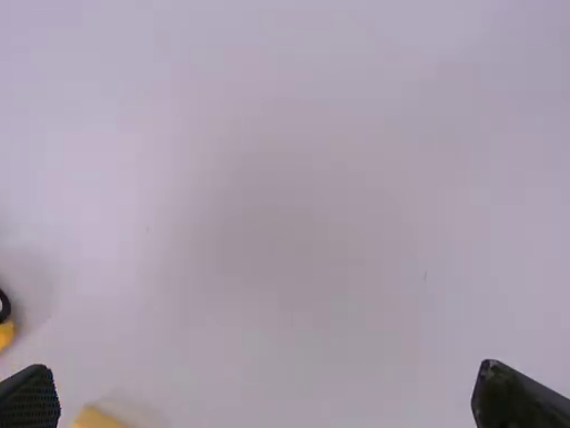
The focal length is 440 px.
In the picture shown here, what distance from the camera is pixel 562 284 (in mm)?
271

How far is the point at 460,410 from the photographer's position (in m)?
0.266

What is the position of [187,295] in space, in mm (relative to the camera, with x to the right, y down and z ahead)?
(-54, 45, 236)

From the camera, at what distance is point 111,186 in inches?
8.93

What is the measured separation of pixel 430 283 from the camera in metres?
0.258

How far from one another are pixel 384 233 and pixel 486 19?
13.4 cm

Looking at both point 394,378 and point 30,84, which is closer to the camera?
point 30,84

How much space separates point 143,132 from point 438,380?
223 millimetres

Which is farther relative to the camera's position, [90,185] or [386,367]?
[386,367]

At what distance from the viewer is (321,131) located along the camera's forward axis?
0.243 metres

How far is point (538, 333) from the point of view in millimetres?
271

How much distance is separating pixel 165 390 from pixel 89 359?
0.149ft

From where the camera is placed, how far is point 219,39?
0.759 ft

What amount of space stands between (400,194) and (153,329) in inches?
6.23

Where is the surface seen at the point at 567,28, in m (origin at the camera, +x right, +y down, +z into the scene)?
(0.163, -0.107, 0.263)

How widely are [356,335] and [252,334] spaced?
61mm

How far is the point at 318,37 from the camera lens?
0.240 meters

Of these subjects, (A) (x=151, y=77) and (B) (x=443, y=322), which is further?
(B) (x=443, y=322)

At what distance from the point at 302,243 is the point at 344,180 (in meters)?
0.042

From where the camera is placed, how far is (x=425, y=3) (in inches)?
9.79

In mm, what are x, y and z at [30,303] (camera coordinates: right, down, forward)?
(-137, 48, 223)
